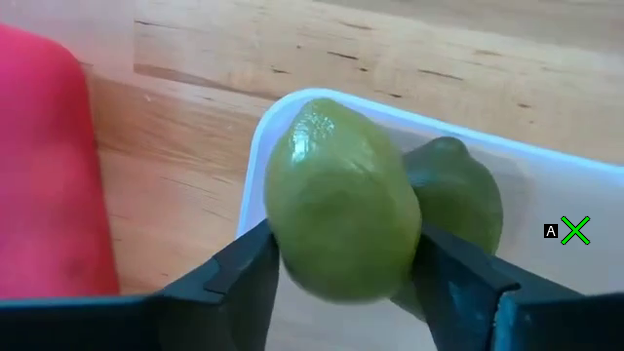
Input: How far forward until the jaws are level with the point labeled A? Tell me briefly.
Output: I'd say 3.8 centimeters.
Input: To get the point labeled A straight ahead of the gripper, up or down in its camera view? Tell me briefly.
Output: Shift down, then it points at the point labeled A.
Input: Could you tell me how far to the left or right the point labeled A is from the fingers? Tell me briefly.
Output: 11.4 centimeters right, roughly.
